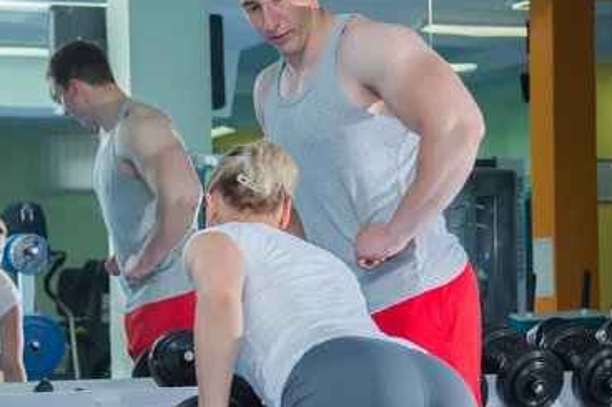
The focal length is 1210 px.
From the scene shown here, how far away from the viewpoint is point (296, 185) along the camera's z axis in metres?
2.19

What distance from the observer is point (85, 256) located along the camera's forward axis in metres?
3.47

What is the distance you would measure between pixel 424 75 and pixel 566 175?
6.87 ft

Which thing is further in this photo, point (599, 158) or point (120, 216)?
point (599, 158)

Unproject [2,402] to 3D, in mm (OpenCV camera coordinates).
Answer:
(-724, 477, 2925)

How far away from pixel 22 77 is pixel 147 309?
29.4 inches

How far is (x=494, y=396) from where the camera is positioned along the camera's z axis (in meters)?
3.41

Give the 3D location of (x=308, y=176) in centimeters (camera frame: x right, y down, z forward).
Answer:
(0, -5, 226)

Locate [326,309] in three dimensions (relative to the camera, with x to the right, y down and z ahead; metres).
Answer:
(0.03, 0.16, 1.86)

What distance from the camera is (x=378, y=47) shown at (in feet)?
7.22

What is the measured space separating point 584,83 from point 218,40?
53.0 inches

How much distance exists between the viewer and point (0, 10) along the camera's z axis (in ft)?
11.4

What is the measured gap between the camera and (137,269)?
3383 millimetres

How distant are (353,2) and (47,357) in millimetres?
1405

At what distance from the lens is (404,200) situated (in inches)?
83.4

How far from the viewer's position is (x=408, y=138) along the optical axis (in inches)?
88.9

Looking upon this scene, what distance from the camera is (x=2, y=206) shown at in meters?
3.45

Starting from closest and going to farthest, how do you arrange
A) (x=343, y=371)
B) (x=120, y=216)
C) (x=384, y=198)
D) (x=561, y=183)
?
(x=343, y=371) < (x=384, y=198) < (x=120, y=216) < (x=561, y=183)

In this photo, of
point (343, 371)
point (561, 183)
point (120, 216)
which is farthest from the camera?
point (561, 183)

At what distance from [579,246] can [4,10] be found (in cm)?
204

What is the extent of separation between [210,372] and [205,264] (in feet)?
0.61

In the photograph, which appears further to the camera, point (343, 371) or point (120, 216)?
point (120, 216)

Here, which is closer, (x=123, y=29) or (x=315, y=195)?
(x=315, y=195)
